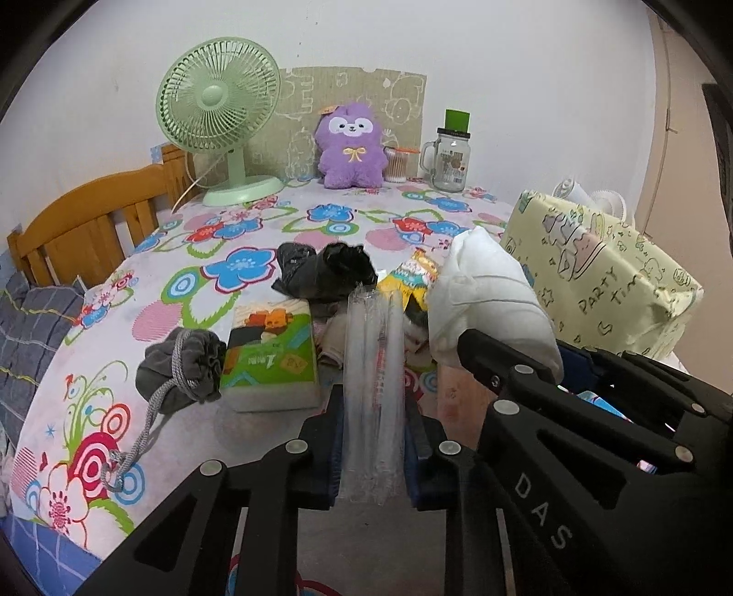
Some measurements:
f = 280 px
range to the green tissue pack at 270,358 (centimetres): 15
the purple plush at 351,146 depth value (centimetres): 47
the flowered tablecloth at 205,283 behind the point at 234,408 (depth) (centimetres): 11
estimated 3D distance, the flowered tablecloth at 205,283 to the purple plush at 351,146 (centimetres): 40
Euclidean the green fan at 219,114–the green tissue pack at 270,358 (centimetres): 42
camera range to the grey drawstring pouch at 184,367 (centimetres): 13
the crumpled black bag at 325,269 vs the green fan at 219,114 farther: green fan
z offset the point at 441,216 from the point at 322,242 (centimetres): 10
